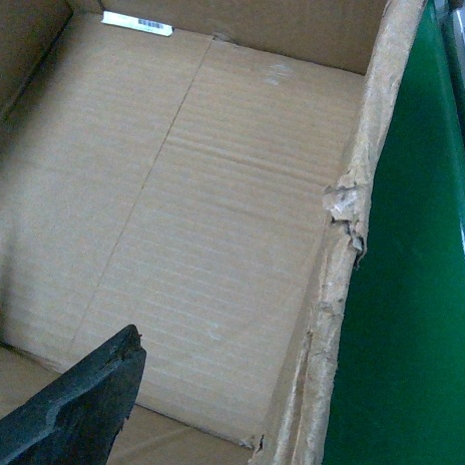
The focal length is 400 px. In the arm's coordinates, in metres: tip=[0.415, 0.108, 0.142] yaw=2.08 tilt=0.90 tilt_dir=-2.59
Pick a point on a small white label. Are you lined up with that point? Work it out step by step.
Small white label: at (136, 25)
Spot straight below the gripper: (305, 339)
Offset right in the image: about -0.145 m
Offset up in the image: about 0.303 m
Image right, in the arm's axes = (cos(yaw), sin(yaw)) = (cos(2.08), sin(2.08)) = (-0.487, 0.873)
Image up, in the arm's axes = (-sin(yaw), cos(yaw)) = (-0.873, -0.487)
Move = offset right * image right + offset up * image up = -0.145 * (-0.487, 0.873) + 0.303 * (-0.873, -0.487) = (-0.194, -0.274) m
Target = tip + move = (0.415, 0.108) + (-0.194, -0.274) = (0.221, -0.166) m
Length of the move = sqrt((-0.194)^2 + (-0.274)^2) = 0.336 m
Lined up (within 0.02 m)? 0.336 >= 0.02, so no
